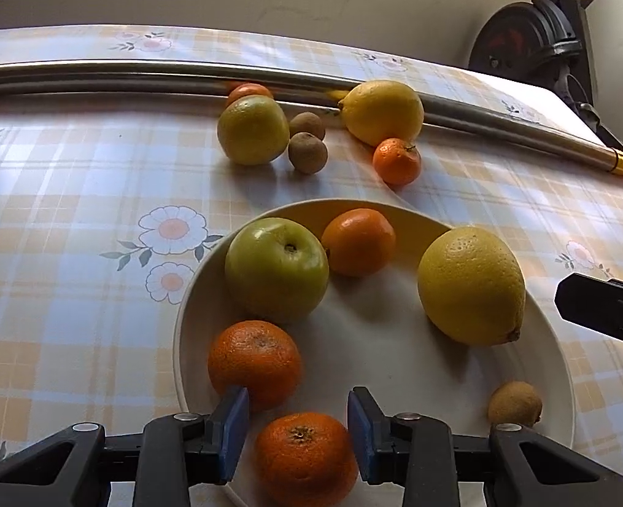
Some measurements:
In the depth comparison of the cream plate at x=191, y=327 and point x=235, y=61, the closer one is the cream plate at x=191, y=327.
From the camera's viewpoint, the farther of the held mandarin at x=304, y=459 and the small brown fruit at x=516, y=404 is the small brown fruit.
The depth of the little mandarin at x=398, y=160 is 32.4 cm.
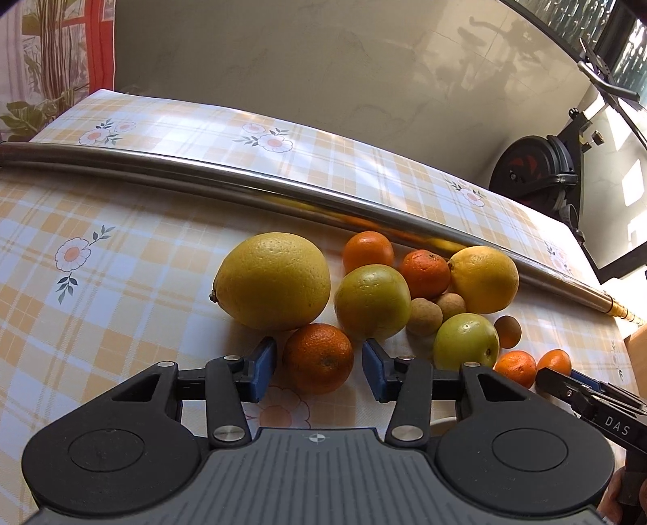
In the depth comparison of the checked tablecloth at x=121, y=283 and the long metal pole at x=243, y=184, the closer one is the checked tablecloth.
From the camera's viewpoint, the farther of the small tangerine at x=318, y=355 and point x=82, y=433 is the small tangerine at x=318, y=355.
The depth of the yellow-green citrus at x=372, y=302 is 17.2 cm.
